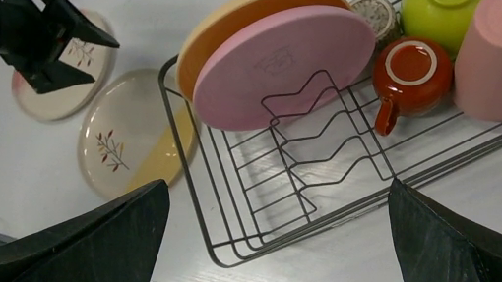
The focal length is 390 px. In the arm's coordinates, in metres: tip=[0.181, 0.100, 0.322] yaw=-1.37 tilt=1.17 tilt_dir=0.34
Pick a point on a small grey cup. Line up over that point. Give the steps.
Small grey cup: at (373, 12)
Where the gripper would land: (377, 228)
Gap right in the image ~ 0.017 m
Gap up in the image ~ 0.238 m
Image right, in the arm's axes = (cos(yaw), sin(yaw)) = (cos(-1.37), sin(-1.37)) = (0.199, -0.980)
Image up, in the arm's axes = (-sin(yaw), cos(yaw)) = (0.980, 0.199)
Move = gap right * image right + gap up * image up = 0.017 * (0.199, -0.980) + 0.238 * (0.980, 0.199) = (0.237, 0.031) m
Goal = tip + move = (0.181, 0.100) + (0.237, 0.031) = (0.418, 0.131) m
Distance to move = sqrt(0.237**2 + 0.031**2) = 0.239 m
Lined up already (within 0.02 m)? 0.239 >= 0.02, so no
